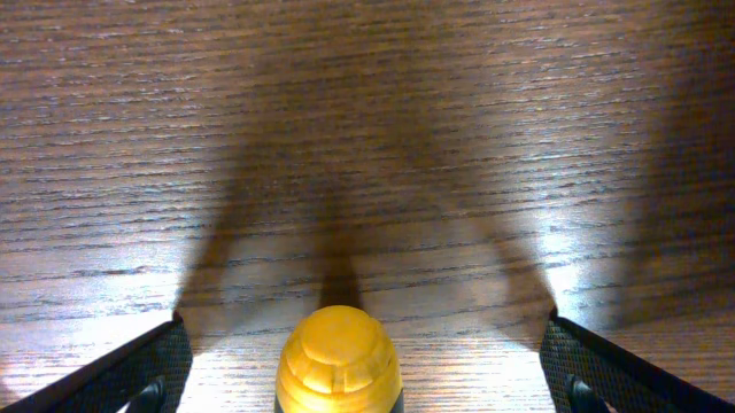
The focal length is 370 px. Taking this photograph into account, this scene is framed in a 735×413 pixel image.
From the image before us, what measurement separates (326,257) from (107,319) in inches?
2.36

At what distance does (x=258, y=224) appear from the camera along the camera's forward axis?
0.085 metres

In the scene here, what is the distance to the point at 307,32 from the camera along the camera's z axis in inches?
2.78

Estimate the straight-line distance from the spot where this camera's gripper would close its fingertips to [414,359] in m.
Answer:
0.016

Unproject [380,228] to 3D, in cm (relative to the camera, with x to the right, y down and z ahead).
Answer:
(0.3, 0.5, 8.6)

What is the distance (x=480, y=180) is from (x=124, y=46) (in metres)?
0.077

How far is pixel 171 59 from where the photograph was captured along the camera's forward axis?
0.072m

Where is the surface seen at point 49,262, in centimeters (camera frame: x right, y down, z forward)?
(-7.6, 1.3, 8.9)

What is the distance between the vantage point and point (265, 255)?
0.088m

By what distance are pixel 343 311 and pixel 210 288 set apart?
0.037 meters

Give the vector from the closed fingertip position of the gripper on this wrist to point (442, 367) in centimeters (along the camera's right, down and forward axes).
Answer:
(2.1, 1.0, 0.5)

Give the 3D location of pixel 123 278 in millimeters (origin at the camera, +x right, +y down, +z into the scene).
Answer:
(-60, 17, 90)

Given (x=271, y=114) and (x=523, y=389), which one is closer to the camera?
(x=271, y=114)

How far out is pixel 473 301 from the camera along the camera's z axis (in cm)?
9.3

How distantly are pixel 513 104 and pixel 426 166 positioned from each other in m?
0.021

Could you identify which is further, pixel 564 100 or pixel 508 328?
pixel 508 328

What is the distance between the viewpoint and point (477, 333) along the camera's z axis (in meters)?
0.096

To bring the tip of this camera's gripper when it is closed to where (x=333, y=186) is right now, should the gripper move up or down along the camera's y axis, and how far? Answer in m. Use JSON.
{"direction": "up", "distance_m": 0.038}

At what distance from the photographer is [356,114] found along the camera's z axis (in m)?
0.076

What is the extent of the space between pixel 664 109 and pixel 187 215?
0.342ft

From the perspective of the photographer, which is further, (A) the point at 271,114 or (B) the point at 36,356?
(B) the point at 36,356

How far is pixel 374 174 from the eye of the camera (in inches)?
3.18

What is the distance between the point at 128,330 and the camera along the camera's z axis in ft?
0.315

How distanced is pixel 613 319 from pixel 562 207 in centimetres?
3.7

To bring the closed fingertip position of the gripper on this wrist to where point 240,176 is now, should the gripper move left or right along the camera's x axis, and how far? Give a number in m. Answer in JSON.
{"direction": "left", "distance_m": 0.027}
